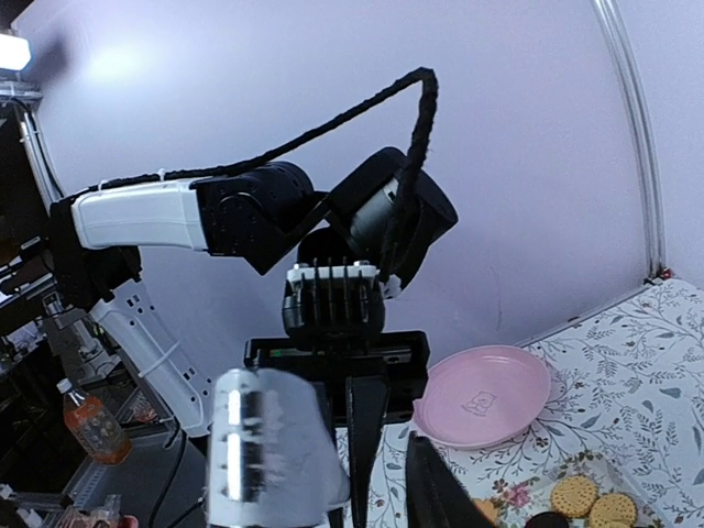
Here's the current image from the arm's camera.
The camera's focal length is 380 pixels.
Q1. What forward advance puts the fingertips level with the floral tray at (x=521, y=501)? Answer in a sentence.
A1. Depth-wise, along the approach, the floral tray at (x=521, y=501) lies in front of the fingers by 111mm.

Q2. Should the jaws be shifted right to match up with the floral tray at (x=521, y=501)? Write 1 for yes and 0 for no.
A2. 1

